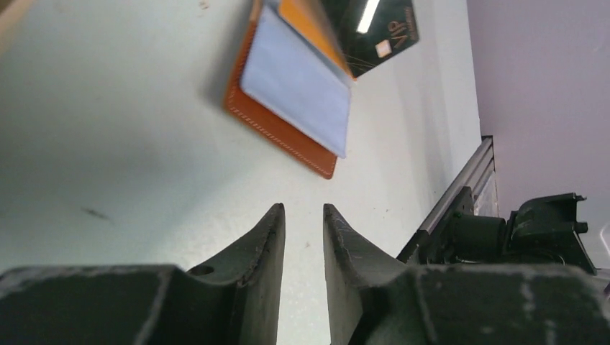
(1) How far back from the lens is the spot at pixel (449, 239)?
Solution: 16.0 in
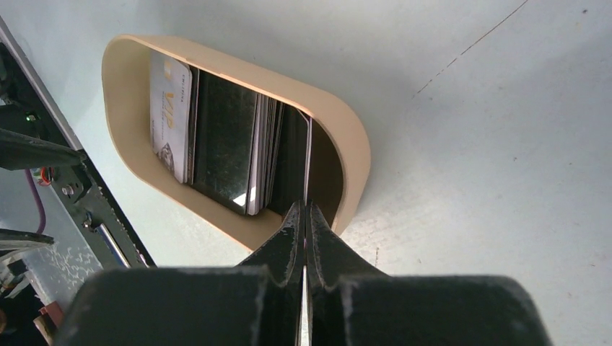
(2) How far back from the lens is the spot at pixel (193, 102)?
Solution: 7.5 in
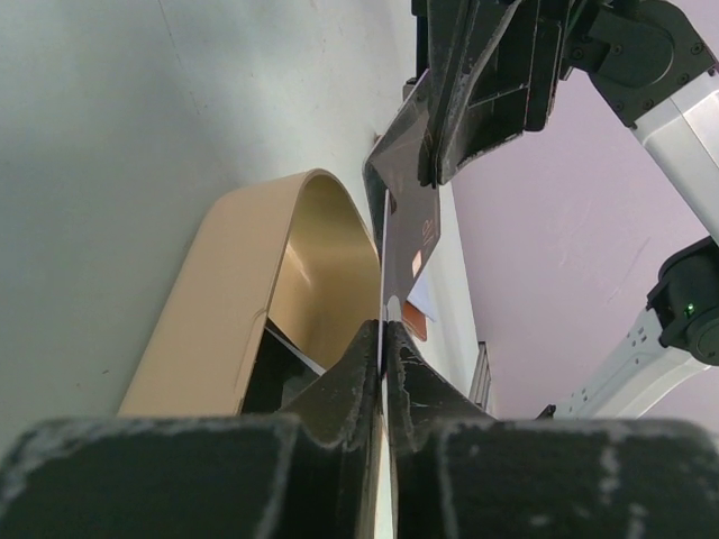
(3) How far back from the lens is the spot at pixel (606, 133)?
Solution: 30.2 in
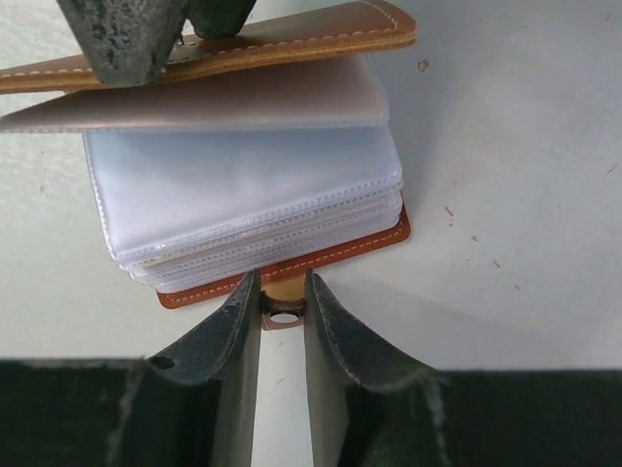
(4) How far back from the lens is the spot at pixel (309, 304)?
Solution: 4.7 in
